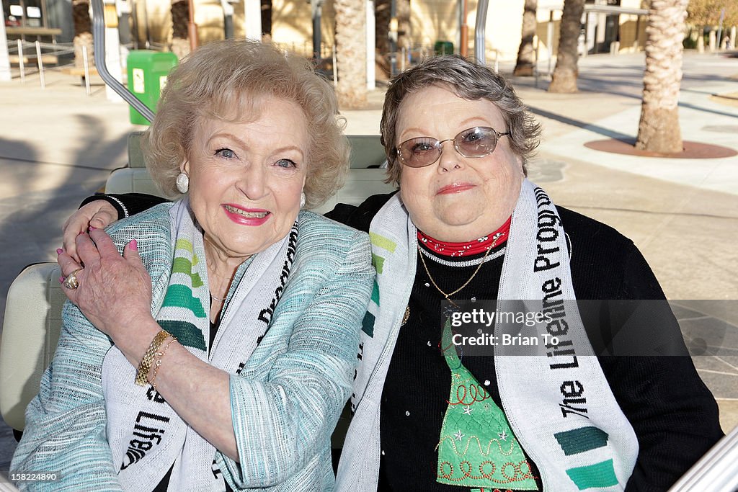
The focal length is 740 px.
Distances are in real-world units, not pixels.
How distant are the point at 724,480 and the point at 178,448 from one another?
4.08 ft

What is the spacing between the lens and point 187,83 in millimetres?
2102

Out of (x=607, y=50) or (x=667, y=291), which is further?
(x=607, y=50)

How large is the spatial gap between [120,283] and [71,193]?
6.63 metres

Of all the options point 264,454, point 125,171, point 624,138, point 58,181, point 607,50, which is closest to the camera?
point 264,454

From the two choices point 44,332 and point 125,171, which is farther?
point 125,171

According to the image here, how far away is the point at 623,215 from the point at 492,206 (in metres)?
5.40

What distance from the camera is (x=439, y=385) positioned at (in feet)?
6.80

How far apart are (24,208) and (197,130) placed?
5.98m

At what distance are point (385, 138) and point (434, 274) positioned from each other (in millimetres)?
469

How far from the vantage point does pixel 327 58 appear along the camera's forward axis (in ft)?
81.8

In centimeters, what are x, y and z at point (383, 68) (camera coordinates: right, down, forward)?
(39, -495, 2052)

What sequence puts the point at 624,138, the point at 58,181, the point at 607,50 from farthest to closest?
1. the point at 607,50
2. the point at 624,138
3. the point at 58,181

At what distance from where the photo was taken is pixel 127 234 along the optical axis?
211 centimetres

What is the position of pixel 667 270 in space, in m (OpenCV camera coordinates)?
(2.21, 0.18, 5.46)

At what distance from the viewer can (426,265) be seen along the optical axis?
222cm

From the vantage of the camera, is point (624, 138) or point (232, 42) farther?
point (624, 138)

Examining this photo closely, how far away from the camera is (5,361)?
2.35 meters

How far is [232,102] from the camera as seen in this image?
203 cm

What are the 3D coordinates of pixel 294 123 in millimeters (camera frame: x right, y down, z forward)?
(-211, -346, 2080)

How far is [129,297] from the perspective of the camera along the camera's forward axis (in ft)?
6.05

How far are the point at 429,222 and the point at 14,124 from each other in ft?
40.2

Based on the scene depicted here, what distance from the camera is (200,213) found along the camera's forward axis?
6.81ft
